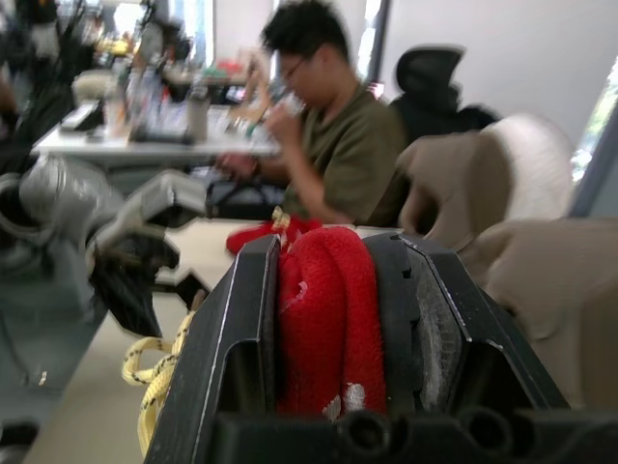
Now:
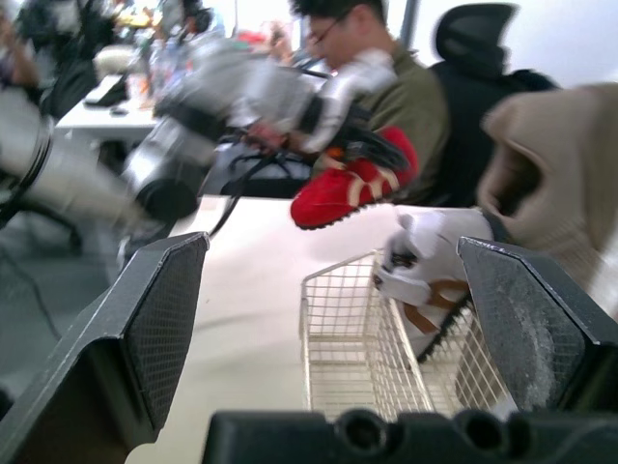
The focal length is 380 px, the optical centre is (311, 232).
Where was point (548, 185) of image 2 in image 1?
[442, 211]
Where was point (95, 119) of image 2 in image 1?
[71, 144]
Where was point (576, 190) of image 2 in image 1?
[463, 215]
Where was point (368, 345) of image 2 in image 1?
hidden
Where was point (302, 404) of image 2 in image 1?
hidden
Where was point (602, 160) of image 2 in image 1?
[480, 191]
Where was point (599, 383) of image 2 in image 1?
on the gripper
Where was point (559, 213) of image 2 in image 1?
[451, 233]
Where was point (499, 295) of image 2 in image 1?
on the gripper
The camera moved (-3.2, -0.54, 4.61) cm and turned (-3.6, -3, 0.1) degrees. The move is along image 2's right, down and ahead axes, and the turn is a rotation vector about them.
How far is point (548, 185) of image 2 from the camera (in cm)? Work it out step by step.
Same point in image 1: (442, 211)
Lens distortion: small
Corrected for the turn = (442, 211) rotated by (3.6, 3, -0.1) degrees = (465, 186)
Parallax in x = 465 - 548 = -83 px
Pixels from centre = 465 - 311 = 154 px
Depth = (focal length * move right - pixels from centre * move ahead) / parallax = (380 * (-3.2) - 154 * 4.61) / (-83) = (-1216 - 709.94) / (-83) = -1925.94 / (-83) = 23.2 cm
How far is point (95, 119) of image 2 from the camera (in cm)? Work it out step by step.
Same point in image 1: (71, 144)
Lens distortion: small
Corrected for the turn = (71, 144) rotated by (3.6, 3, -0.1) degrees = (94, 122)
Parallax in y = 122 - 119 = 3 px, too small to triangulate
Estimated depth ≈ 113.4 cm
